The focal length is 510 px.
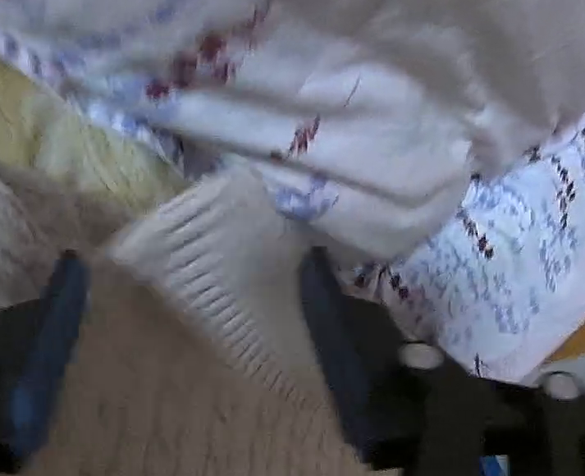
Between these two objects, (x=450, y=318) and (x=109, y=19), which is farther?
(x=450, y=318)

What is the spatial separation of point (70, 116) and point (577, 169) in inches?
13.65

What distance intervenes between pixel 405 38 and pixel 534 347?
42.1 centimetres

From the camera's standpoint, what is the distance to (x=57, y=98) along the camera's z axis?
0.165 m

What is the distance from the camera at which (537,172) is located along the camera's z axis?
340 mm

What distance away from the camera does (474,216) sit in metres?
0.346

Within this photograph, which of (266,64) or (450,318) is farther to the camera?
(450,318)

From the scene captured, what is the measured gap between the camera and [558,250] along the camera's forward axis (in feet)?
1.253

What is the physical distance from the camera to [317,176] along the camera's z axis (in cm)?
21.6

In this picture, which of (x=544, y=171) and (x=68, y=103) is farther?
(x=544, y=171)

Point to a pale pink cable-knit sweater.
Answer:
(165, 465)

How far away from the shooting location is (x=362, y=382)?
8.4cm

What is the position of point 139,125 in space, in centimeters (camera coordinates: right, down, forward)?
(-5.9, -4.3, 18.7)

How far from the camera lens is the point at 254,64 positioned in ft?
0.507

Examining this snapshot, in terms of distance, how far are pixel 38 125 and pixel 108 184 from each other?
35 millimetres

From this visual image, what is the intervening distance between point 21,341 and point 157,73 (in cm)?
10.0

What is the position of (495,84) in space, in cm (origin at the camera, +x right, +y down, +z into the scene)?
(9.6, -6.5, 21.2)

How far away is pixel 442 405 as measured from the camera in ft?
0.248
